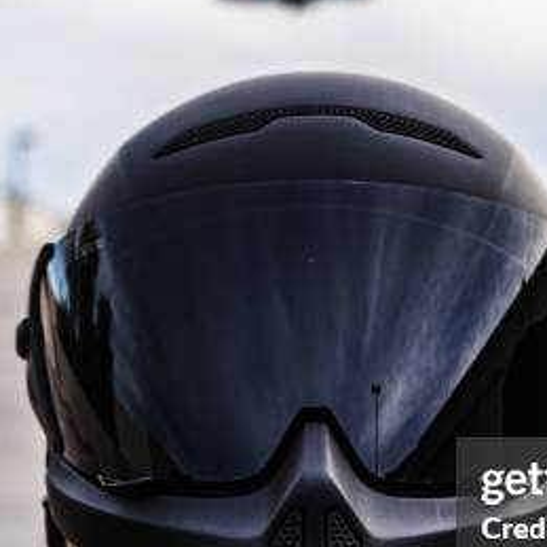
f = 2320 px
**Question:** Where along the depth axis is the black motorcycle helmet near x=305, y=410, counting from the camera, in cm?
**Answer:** 99.3 cm.

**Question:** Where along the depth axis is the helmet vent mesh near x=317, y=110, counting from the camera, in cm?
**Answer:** 109.9 cm.

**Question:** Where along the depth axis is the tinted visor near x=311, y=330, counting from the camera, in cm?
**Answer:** 100.6 cm.

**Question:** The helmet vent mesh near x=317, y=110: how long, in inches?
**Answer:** 5.8 in.

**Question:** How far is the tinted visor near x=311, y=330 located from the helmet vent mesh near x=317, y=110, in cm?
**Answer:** 14.0 cm.

